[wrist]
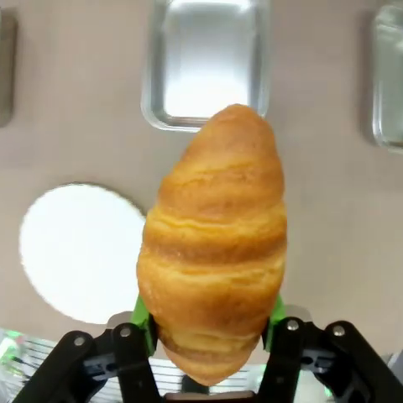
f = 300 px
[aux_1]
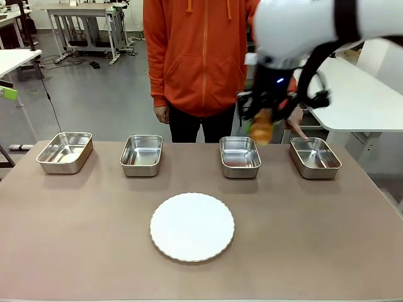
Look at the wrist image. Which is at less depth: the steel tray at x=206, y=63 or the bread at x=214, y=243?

the bread

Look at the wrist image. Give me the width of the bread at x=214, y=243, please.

53 mm

